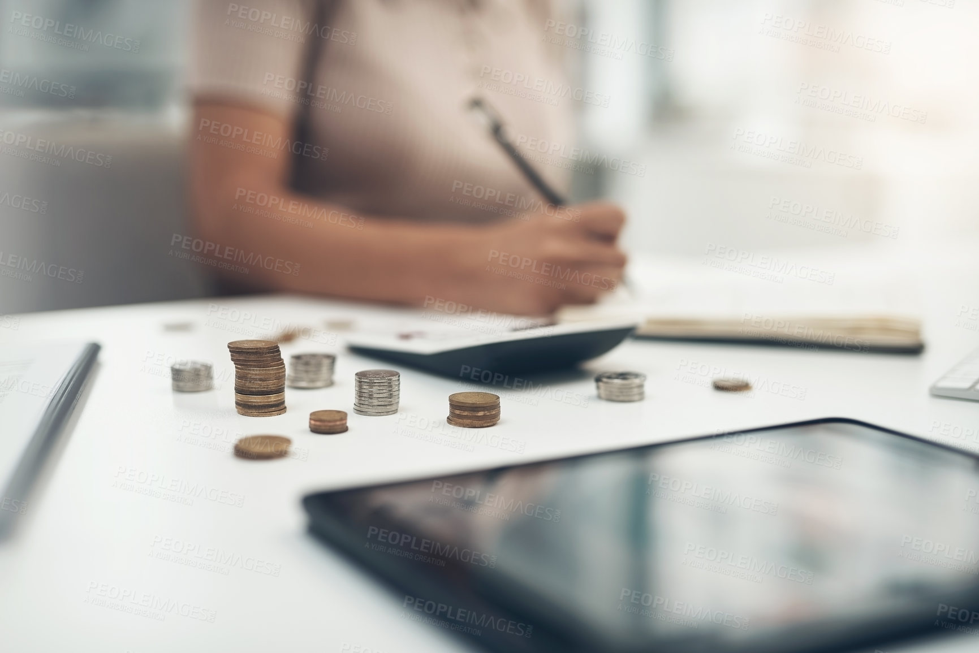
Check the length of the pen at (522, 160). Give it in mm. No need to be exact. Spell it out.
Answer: one hundred thirty-five millimetres
